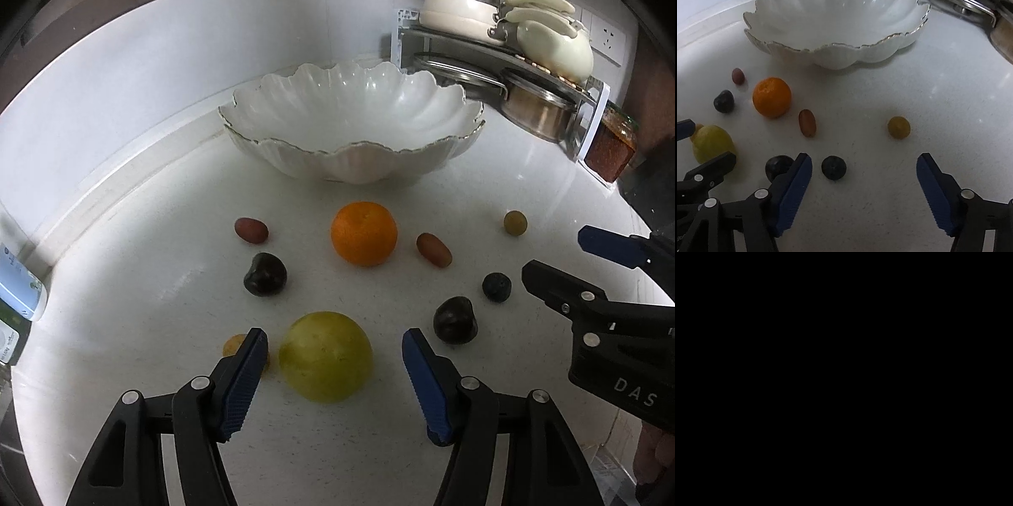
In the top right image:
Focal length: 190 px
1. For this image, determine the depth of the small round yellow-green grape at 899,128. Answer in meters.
0.180
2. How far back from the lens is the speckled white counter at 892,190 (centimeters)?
15.7
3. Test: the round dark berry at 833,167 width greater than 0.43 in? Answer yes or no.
Yes
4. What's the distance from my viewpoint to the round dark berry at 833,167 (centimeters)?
15.6
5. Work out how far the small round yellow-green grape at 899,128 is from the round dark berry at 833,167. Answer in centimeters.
7.1
